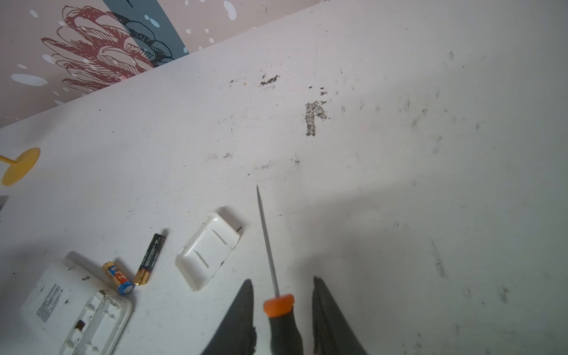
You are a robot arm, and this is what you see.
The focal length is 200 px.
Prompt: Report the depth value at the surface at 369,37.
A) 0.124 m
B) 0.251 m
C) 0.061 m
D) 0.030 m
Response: B

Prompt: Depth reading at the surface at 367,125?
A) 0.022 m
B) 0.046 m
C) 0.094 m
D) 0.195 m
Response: D

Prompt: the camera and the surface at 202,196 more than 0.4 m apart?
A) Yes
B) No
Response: B

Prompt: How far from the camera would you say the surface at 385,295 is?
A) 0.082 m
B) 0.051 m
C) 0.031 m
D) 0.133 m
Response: D

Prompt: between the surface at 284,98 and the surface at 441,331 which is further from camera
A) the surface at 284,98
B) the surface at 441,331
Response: A

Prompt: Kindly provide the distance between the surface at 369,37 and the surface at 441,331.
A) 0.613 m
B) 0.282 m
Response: B

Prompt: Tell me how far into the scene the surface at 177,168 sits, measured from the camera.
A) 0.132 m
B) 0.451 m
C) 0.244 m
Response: C

